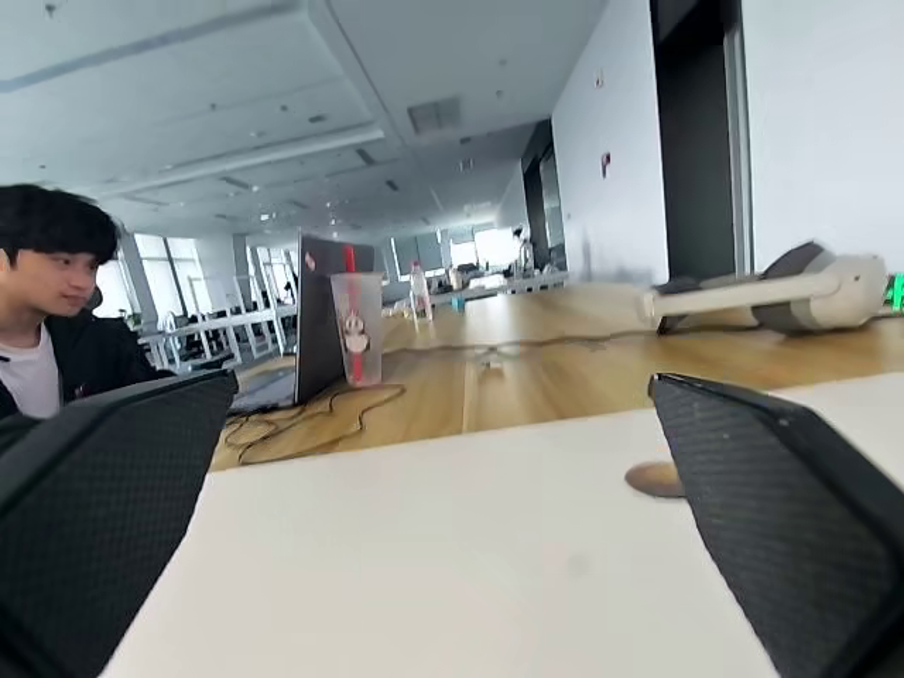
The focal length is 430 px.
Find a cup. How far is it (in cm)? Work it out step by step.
Location: (356, 293)
Endpoints: (356, 273), (356, 386)
Size in pixels = 386 − 273 = 113 px
Physical size ≈ 16.5 cm
Depth = focal length × physical size / size in pixels = 430 × 16.5 / 113 = 62.8 cm
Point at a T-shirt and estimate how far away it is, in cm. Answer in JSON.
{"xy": [20, 373], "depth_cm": 79.2}
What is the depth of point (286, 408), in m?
0.596
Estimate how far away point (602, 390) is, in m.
0.464
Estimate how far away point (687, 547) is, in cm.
21.2
